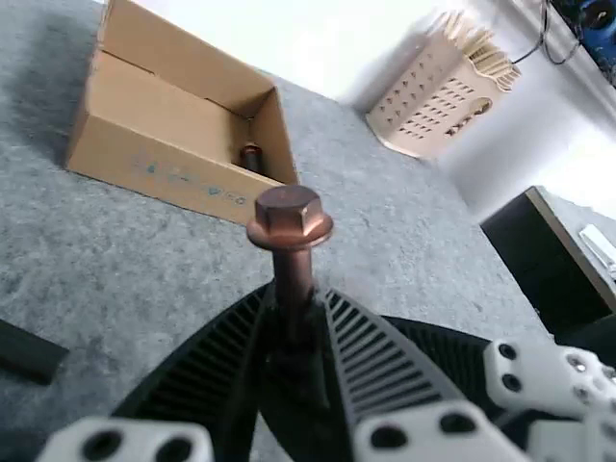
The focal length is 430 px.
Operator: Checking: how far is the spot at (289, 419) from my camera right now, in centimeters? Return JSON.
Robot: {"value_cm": 12.1}
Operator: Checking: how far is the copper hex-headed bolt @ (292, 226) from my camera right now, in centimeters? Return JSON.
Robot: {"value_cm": 10.0}
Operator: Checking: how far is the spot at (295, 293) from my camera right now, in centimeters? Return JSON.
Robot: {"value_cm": 11.1}
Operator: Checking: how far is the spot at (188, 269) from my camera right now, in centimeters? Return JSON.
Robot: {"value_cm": 28.1}
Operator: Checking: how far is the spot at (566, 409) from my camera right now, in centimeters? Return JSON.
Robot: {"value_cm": 10.6}
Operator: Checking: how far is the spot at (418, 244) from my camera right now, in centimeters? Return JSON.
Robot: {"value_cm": 50.4}
